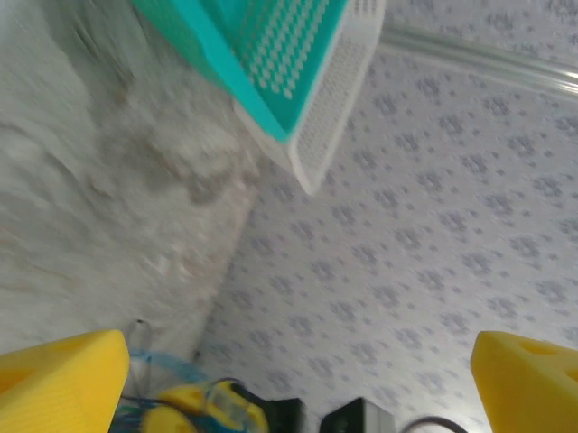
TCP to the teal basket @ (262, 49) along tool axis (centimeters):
33.1
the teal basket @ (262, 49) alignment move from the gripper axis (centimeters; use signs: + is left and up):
[3.7, 7.1]
